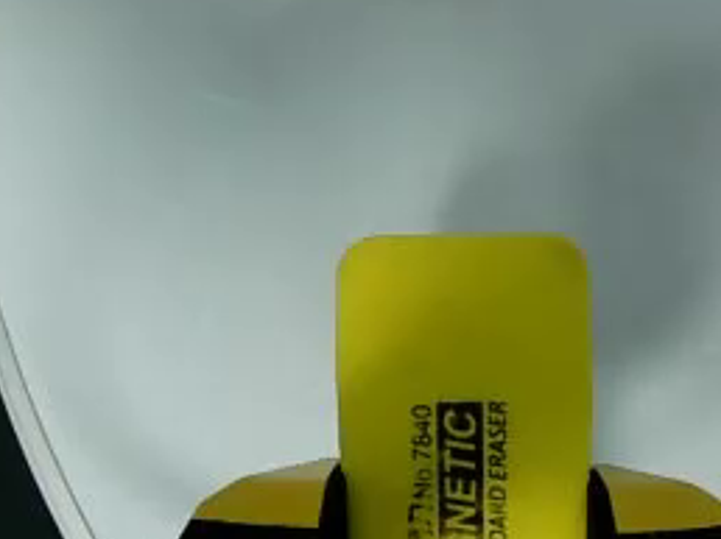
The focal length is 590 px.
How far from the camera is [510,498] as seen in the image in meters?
0.095

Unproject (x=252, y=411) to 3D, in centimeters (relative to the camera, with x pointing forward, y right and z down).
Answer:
(20.0, -3.9, 5.0)

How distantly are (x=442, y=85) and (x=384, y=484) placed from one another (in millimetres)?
147

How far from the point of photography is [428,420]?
0.099 m

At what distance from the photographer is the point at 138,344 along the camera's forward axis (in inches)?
8.46

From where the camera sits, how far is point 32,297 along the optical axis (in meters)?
0.232

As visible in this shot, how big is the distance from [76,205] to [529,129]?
0.186 metres

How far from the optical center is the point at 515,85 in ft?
0.638

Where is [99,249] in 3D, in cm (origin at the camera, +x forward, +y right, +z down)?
(22.6, -10.8, -0.6)

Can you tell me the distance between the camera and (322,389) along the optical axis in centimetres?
19.6

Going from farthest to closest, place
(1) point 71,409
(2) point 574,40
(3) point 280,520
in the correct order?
(1) point 71,409
(2) point 574,40
(3) point 280,520

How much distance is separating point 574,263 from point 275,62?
0.161m

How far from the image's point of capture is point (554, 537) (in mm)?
92

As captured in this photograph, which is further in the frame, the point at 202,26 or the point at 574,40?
the point at 202,26

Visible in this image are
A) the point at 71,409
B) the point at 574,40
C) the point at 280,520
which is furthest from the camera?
the point at 71,409

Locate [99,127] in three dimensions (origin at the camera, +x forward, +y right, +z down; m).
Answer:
(0.236, -0.117, -0.059)

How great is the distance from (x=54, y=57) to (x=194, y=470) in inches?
7.95

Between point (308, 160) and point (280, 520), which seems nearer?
point (280, 520)

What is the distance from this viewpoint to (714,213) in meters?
0.172

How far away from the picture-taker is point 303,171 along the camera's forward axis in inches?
8.21

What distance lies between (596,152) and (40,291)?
9.08 inches

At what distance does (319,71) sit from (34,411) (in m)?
0.187

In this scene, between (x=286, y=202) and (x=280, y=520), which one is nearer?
(x=280, y=520)
